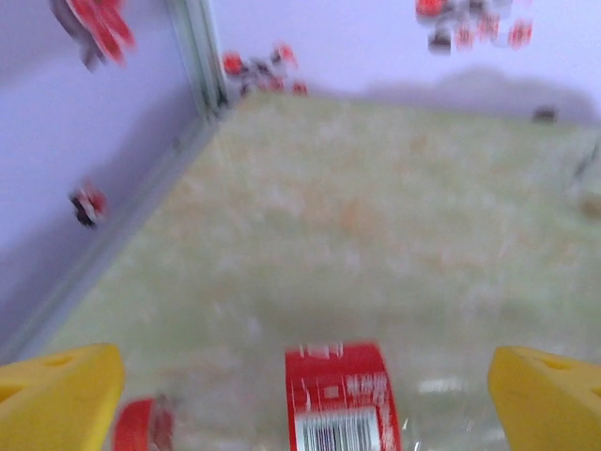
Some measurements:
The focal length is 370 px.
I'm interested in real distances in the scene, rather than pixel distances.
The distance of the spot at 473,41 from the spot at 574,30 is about 8.7 cm.
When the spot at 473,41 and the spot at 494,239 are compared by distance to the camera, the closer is the spot at 494,239.
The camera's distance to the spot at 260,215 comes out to 31.7 cm.
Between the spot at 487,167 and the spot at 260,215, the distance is 21.7 cm.
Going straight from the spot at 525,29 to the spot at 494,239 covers 22.6 cm.
